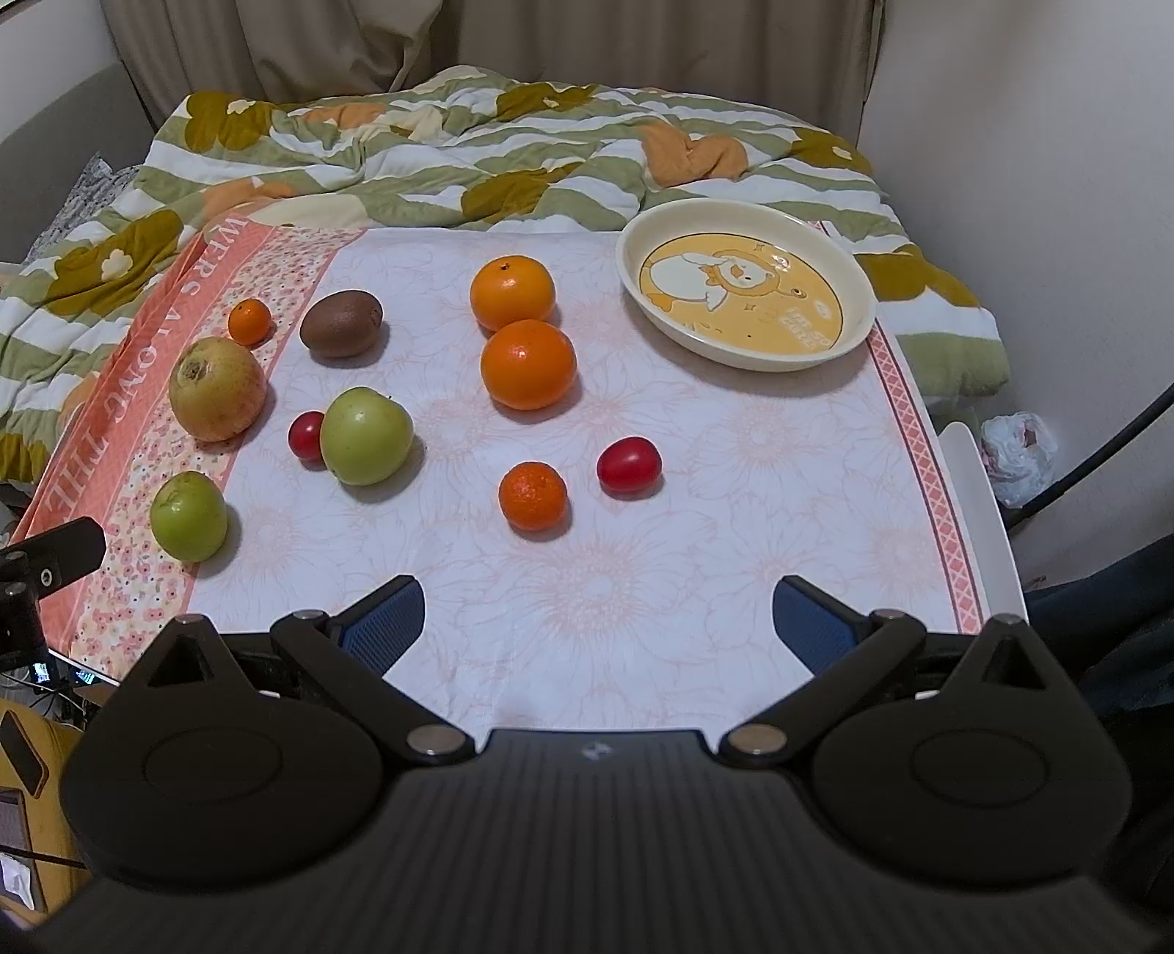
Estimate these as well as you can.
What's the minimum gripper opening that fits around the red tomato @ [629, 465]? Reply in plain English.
Best guess: 3.5 centimetres.
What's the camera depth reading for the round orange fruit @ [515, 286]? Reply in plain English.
It's about 34.6 centimetres away.
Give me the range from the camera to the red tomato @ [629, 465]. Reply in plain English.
29.4 centimetres or so.
